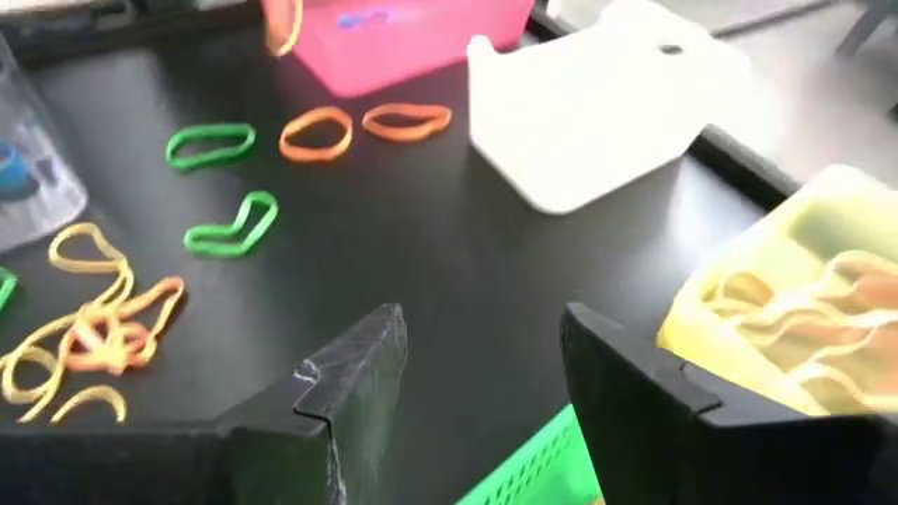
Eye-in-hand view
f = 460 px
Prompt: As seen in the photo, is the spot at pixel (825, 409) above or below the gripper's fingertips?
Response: below

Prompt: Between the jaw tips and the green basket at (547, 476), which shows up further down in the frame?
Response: the green basket at (547, 476)

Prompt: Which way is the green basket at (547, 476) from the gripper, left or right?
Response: right

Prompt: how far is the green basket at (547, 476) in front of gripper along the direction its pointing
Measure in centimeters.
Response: 8.4 cm

